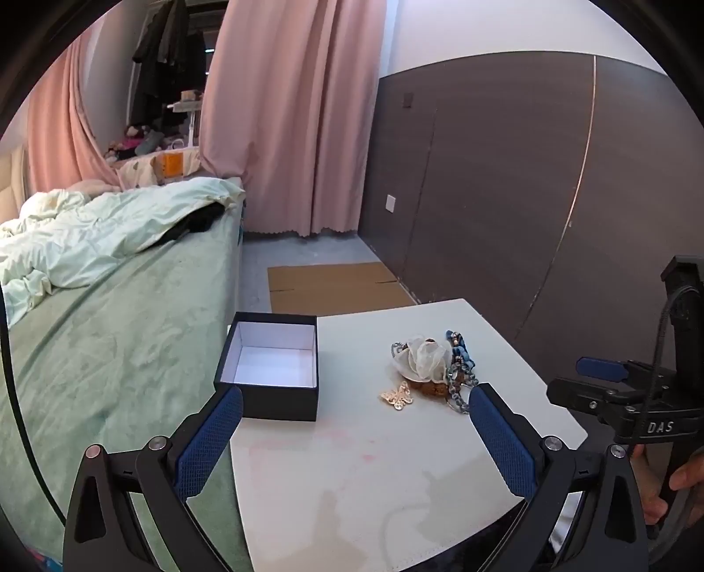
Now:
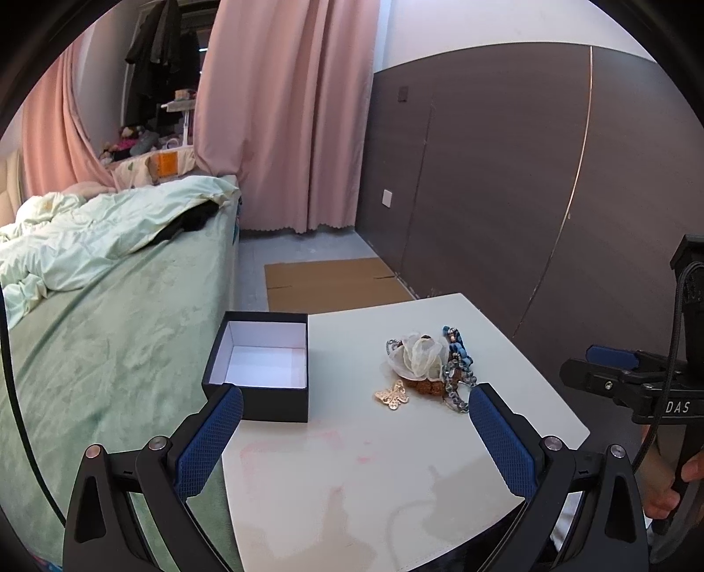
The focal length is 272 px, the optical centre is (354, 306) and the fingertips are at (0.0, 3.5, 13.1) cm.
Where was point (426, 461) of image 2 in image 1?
[425, 463]
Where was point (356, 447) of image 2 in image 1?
[361, 446]
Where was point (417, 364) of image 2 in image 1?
[422, 367]
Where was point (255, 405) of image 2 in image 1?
[265, 403]
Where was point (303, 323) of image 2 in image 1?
[312, 325]
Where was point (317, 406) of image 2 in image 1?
[325, 405]
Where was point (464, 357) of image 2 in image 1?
[467, 360]
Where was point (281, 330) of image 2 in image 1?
[290, 332]
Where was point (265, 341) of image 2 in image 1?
[274, 342]
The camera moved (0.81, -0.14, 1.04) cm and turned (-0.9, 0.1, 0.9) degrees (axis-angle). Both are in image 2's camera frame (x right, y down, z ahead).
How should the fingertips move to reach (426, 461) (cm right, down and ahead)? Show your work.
In image 1: (425, 463)
Lens distortion: too large to triangulate
Depth ≈ 23.6 cm
Right of the camera ≈ 7.3 cm
Down from the camera ≈ 15.8 cm
From the fingertips = (right, down, depth) - fingertips = (7.3, 15.8, 23.6) - (0.0, 3.5, 13.1) = (7.3, 12.3, 10.5) cm
Between the fingers? no
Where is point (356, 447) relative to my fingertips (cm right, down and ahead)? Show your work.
In image 1: (361, 446)
Lens distortion: too large to triangulate
Depth ≈ 24.6 cm
Right of the camera ≈ 0.2 cm
Down from the camera ≈ 14.2 cm
From the fingertips = (right, down, depth) - fingertips = (0.2, 14.2, 24.6) - (0.0, 3.5, 13.1) = (0.2, 10.7, 11.5) cm
Between the fingers? no
